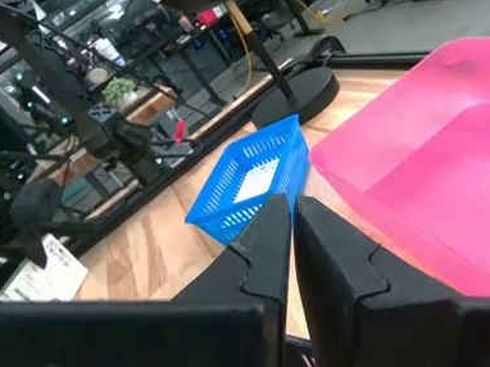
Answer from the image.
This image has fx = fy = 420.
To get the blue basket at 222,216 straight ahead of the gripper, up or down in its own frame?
down
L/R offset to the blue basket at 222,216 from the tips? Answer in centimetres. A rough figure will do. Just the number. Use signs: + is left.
5
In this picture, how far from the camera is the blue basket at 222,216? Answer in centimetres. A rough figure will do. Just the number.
42
